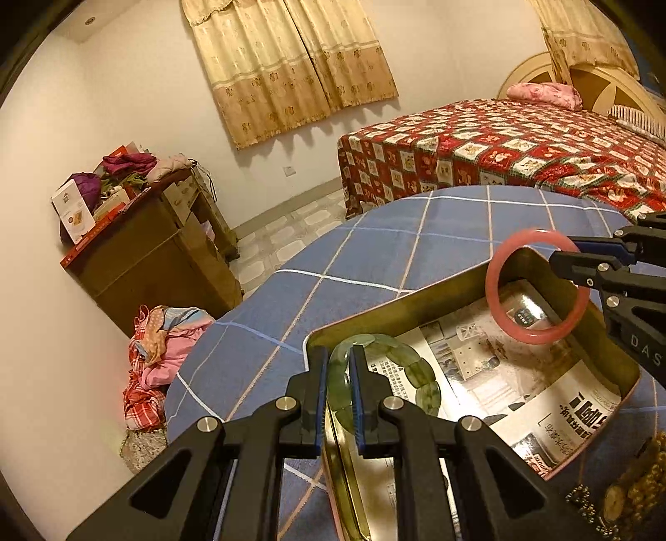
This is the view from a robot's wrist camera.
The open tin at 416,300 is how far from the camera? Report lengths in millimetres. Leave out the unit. 181
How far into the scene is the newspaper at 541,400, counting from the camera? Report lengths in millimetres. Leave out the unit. 120
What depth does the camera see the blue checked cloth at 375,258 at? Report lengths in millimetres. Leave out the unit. 287
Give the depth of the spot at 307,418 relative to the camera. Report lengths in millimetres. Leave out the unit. 70
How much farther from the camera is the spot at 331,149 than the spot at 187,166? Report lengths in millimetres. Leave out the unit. 822
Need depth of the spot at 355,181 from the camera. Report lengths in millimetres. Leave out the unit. 1334
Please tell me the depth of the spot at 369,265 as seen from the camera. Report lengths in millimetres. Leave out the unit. 281
